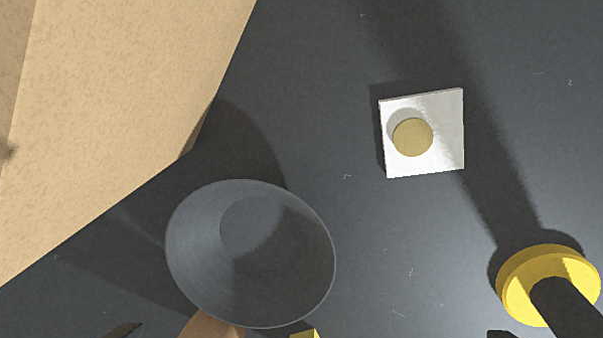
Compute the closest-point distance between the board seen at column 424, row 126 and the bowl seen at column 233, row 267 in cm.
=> 8 centimetres
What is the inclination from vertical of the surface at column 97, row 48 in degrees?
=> 0 degrees
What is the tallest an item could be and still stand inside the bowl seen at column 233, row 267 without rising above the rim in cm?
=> 5 centimetres
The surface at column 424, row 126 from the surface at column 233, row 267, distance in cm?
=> 25 centimetres
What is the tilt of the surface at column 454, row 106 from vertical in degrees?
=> 90 degrees
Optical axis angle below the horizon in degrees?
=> 70 degrees
